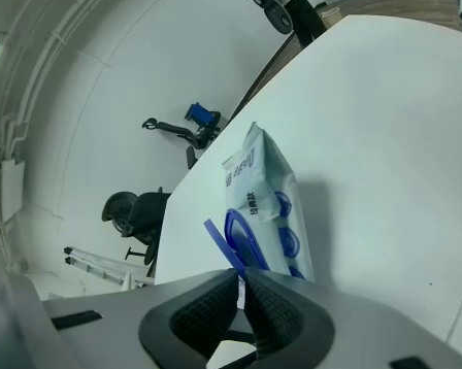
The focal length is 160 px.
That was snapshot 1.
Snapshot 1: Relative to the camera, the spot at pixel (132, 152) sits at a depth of 7.2 ft.
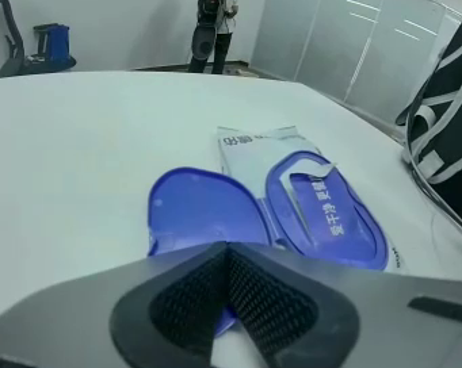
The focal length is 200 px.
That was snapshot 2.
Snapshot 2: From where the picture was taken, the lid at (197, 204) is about 0.5 ft away.
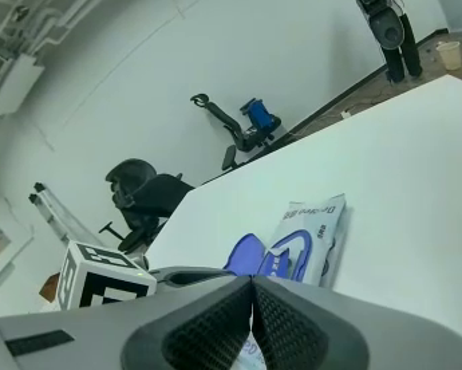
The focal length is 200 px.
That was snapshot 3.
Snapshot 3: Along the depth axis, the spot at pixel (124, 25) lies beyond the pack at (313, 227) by 5.8 ft.
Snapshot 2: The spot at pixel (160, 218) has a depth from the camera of 0.5 ft.
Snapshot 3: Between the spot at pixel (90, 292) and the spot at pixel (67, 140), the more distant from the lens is the spot at pixel (67, 140).
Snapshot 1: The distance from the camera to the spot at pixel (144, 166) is 7.7 ft.
